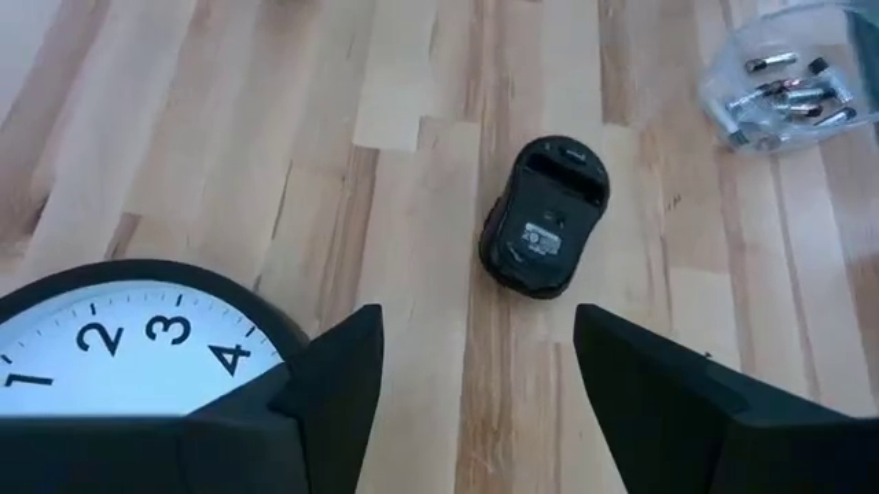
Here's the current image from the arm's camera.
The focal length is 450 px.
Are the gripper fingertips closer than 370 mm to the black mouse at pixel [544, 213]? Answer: Yes
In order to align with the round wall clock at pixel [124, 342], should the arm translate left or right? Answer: left
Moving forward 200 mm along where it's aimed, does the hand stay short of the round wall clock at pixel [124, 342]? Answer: No
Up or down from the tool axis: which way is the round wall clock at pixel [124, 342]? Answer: Down
